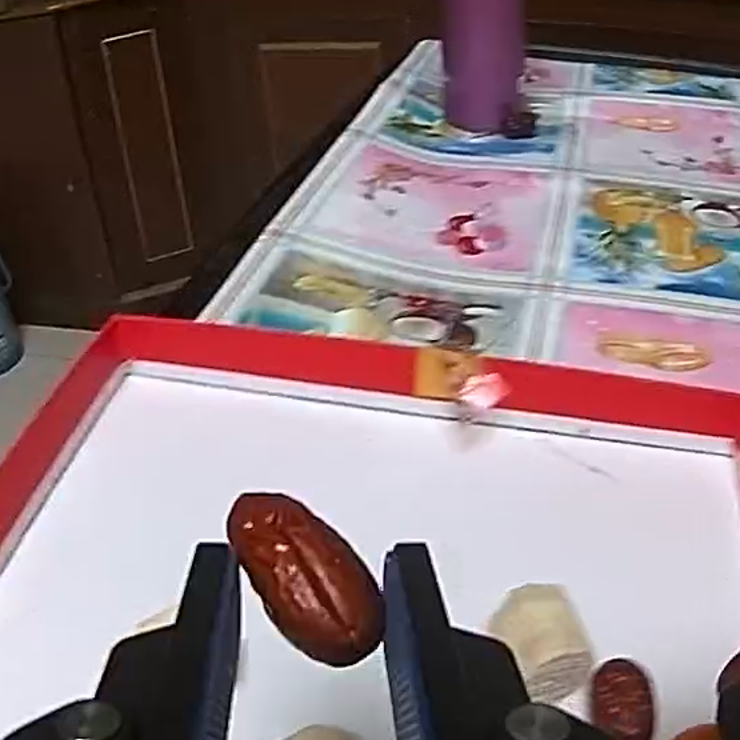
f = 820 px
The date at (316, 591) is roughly 15 millimeters across.
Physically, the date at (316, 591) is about 31 millimeters in length.
